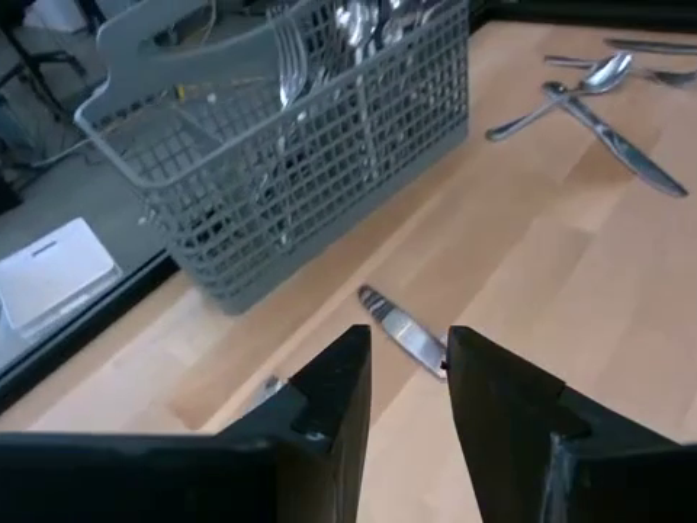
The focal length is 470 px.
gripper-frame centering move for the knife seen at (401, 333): right: 1.0 in and down: 4.1 in
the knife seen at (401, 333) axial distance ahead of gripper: 8.0 in
